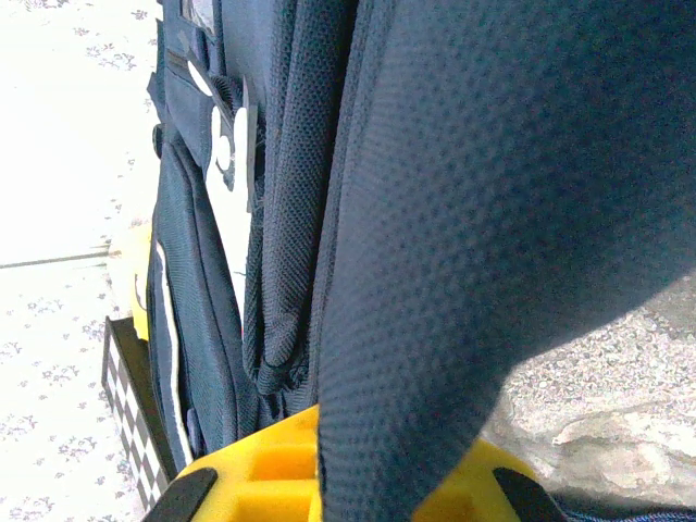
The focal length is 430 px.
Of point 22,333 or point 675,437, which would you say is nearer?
point 675,437

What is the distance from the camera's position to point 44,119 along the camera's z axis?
0.46 metres

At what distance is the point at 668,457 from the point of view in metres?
0.14

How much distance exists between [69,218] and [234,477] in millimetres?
714

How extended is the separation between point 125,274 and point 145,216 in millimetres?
152

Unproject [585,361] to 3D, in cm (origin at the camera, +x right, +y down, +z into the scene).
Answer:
(8.9, 3.8, 15.8)

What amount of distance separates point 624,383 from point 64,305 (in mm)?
801

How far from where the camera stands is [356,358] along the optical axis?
6.1cm

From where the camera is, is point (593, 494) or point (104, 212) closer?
point (593, 494)

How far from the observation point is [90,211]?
64.2 cm

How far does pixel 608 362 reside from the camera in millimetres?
152

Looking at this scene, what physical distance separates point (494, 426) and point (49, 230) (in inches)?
27.71

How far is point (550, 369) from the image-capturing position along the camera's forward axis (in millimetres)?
169

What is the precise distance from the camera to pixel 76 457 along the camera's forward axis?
24.54 inches

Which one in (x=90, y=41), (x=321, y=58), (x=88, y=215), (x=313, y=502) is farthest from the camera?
(x=88, y=215)

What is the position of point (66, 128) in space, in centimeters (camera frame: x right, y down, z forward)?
(-32.7, -15.3, 48.6)

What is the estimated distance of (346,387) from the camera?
6.2cm
